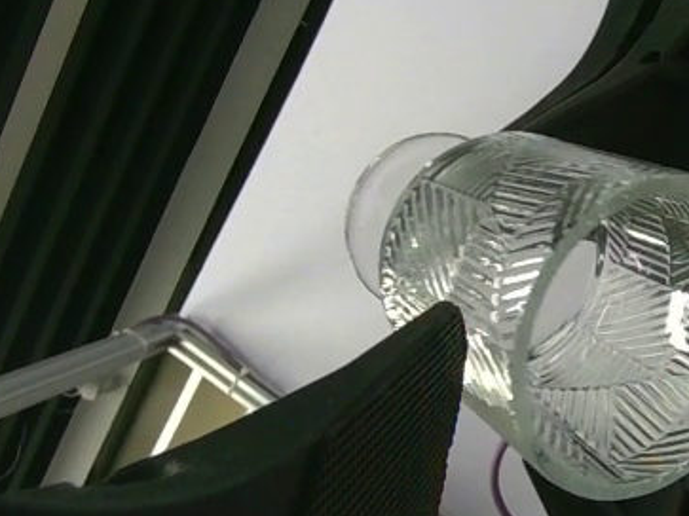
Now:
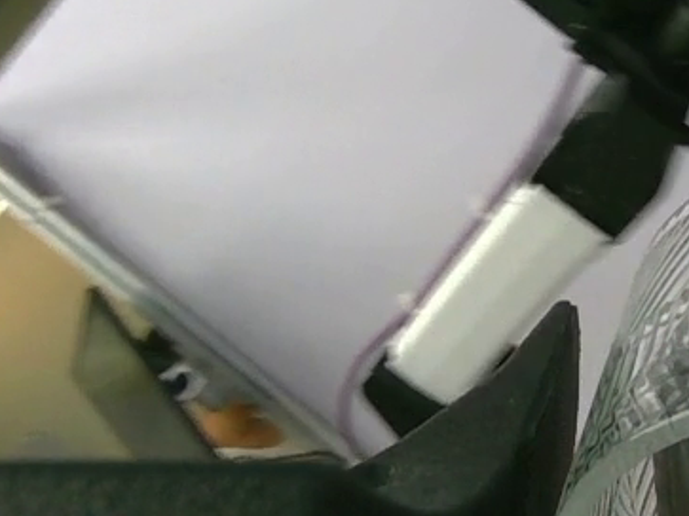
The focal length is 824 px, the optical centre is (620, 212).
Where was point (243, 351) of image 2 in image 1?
hidden
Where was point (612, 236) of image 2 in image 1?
hidden
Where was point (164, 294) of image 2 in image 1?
hidden
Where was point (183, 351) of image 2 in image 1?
hidden
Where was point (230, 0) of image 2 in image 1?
[352, 183]
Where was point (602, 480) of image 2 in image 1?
moved
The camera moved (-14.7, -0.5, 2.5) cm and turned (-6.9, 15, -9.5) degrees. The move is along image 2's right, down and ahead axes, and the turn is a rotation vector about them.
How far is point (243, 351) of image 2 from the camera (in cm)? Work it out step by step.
In image 1: hidden, so can't triangulate
Depth by eye ≈ 92.0 cm
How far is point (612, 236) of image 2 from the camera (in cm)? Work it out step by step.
In image 1: hidden, so can't triangulate
Depth by eye ≈ 41.1 cm
